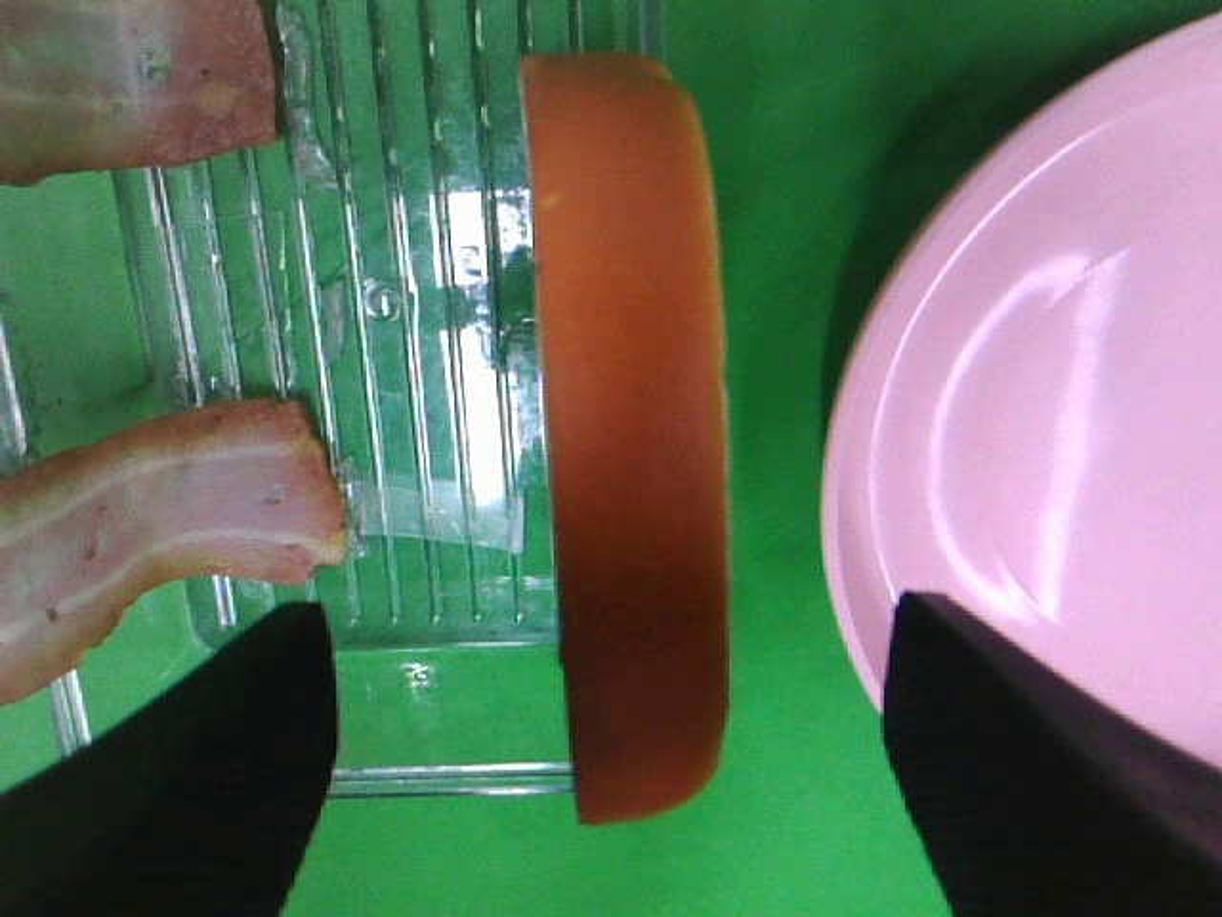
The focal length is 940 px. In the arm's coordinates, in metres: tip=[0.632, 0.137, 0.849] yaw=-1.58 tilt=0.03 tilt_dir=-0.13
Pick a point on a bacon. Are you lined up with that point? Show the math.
Bacon: pixel (222, 488)
Where the gripper would land: (606, 664)
Offset right in the picture ≈ -0.091 m
Offset up in the picture ≈ -0.025 m, after correcting for the viewing angle (in raw pixels, the point is above the landing spot)
Picture right, in the arm's axes = (cos(yaw), sin(yaw)) = (cos(-1.58), sin(-1.58)) = (-0.009, -1.000)
Picture up, in the arm's axes = (-sin(yaw), cos(yaw)) = (1.000, -0.009)
Move = offset right × picture right + offset up × picture up = -0.091 × (-0.009, -1.000) + (-0.025) × (1.000, -0.009) = (-0.024, 0.091) m
Target = tip + move = (0.632, 0.137) + (-0.024, 0.091) = (0.608, 0.228) m
Length of the move = √((-0.024)² + 0.091²) = 0.094 m
Lined up (within 0.02 m)? 0.094 ≥ 0.02, so no
